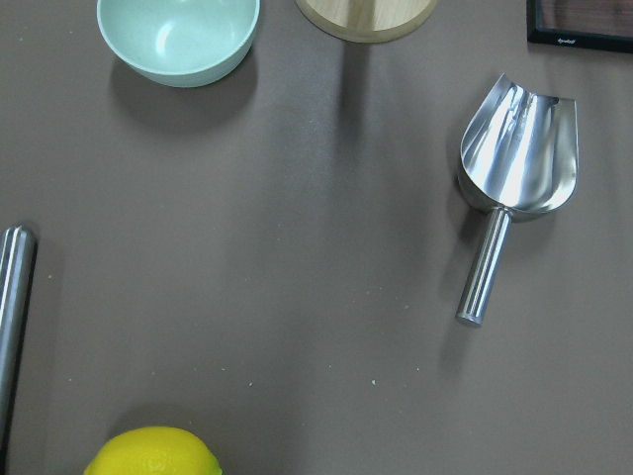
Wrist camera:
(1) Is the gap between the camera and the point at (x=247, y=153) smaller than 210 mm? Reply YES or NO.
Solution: NO.
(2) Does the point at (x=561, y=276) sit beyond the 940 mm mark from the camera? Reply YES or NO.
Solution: NO.
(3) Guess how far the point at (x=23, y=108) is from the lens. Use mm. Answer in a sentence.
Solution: I'd estimate 414 mm.
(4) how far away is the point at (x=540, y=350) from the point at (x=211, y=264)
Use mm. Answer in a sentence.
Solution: They're about 279 mm apart.
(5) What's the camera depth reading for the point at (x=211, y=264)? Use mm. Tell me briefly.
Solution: Somewhere near 383 mm.
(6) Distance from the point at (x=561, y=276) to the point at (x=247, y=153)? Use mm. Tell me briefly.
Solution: Best guess: 289 mm.
